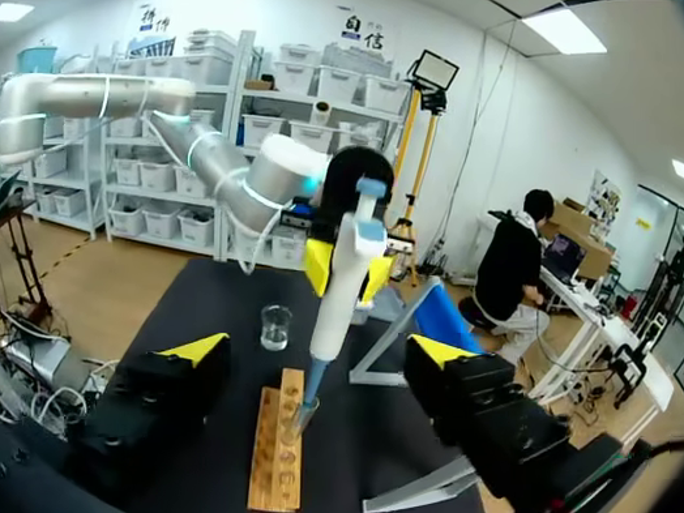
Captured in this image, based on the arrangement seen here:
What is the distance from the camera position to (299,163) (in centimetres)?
38.3

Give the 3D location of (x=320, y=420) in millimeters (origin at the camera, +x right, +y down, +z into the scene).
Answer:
(-33, 300, 436)

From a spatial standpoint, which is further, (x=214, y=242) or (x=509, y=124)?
(x=509, y=124)

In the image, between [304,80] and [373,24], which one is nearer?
[304,80]

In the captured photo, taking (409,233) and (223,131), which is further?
(409,233)

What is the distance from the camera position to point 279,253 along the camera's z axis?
2.077 meters

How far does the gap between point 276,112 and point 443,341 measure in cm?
214.0

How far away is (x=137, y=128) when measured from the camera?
152.9cm

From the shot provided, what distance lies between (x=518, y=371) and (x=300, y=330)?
1.914m

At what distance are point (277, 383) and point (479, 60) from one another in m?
2.937

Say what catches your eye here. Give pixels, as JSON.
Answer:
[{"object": "test tube", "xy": [308, 414]}, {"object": "pipette", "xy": [341, 281]}]

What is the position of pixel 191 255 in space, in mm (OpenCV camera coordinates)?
(-1271, 1, 2087)

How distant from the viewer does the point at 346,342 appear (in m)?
0.638

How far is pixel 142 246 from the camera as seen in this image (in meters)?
1.983

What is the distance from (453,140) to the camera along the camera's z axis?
2270 mm

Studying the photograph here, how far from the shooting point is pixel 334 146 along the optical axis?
71.41 inches

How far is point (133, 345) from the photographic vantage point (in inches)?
17.29

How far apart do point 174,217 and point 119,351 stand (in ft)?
3.931
